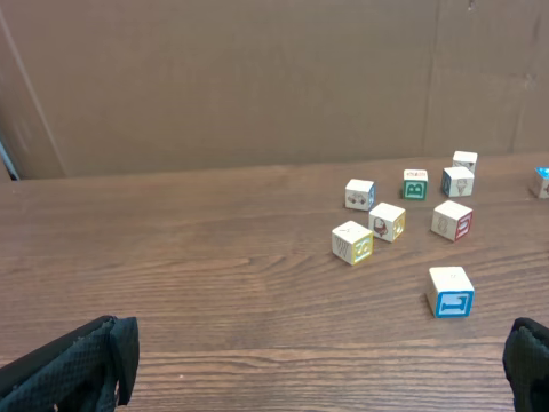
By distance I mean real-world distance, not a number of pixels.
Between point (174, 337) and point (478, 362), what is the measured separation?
0.245m

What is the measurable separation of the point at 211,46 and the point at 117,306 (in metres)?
0.405

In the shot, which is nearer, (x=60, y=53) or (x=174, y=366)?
(x=174, y=366)

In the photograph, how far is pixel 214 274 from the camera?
39.4 centimetres

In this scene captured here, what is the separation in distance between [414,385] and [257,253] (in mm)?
213

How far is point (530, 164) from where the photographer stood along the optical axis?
536 mm

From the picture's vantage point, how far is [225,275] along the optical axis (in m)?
0.390

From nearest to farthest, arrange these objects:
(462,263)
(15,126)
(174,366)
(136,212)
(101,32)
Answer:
(174,366) < (462,263) < (136,212) < (101,32) < (15,126)

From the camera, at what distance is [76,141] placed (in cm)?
70.3

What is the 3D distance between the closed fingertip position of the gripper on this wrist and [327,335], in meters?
0.225

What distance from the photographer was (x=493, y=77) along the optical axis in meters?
0.534

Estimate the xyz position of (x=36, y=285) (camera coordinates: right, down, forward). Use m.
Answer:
(-0.250, 0.084, 0.412)

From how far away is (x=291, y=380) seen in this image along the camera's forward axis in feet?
0.896

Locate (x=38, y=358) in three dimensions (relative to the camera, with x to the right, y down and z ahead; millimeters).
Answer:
(-44, 29, 73)

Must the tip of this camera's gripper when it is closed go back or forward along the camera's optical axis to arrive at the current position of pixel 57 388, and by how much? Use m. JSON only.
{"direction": "back", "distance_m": 0.020}

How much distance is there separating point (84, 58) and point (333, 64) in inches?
15.77

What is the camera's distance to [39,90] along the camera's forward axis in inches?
26.14

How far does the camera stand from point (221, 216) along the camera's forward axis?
497 mm

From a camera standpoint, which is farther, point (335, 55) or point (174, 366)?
point (335, 55)

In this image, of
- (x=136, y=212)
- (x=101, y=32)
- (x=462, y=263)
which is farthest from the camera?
(x=101, y=32)

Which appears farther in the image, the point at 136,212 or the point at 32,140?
the point at 32,140

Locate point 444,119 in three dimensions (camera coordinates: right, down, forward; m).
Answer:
(0.274, -0.139, 0.576)

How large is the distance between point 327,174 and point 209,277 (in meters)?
0.269

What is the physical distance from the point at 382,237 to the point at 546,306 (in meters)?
0.166

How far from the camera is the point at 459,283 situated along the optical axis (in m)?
0.297

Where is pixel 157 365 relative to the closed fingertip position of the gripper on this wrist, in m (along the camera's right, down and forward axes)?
(-0.099, 0.092, 0.206)

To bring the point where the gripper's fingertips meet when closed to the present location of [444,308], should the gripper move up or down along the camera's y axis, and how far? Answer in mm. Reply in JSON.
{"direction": "down", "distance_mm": 52}
